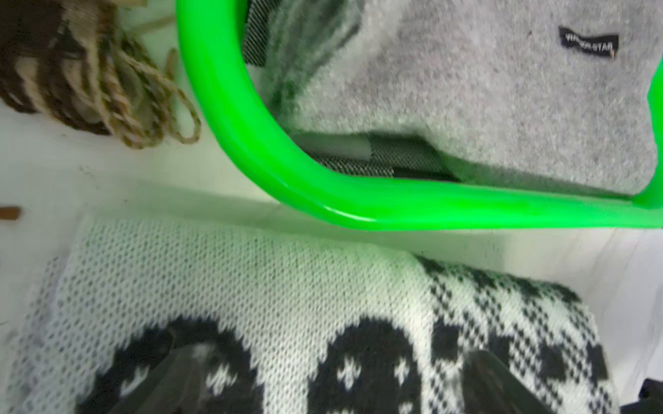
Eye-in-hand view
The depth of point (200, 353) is 144 millimetres.
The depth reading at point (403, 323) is 179 millimetres.
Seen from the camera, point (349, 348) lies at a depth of 167 millimetres.
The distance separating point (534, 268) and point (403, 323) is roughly 205 millimetres.
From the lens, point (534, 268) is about 315 millimetres away.
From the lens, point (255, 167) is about 99 millimetres away.
